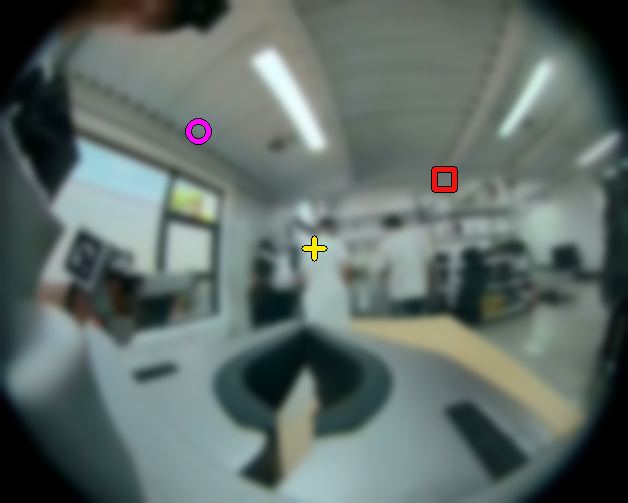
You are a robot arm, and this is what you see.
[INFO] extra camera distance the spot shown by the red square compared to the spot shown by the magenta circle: 0.74 metres
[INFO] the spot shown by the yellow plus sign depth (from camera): 1.36 metres
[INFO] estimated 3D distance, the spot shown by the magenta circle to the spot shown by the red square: 3.89 metres
